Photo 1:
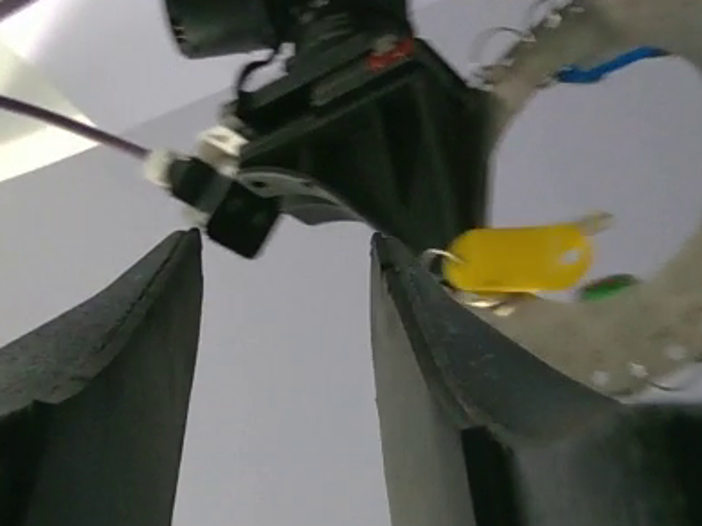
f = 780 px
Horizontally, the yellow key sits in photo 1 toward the right.
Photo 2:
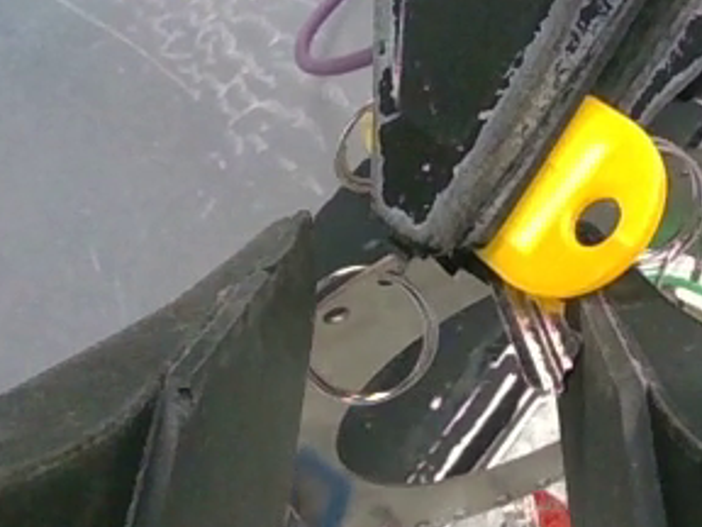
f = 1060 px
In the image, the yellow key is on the right.
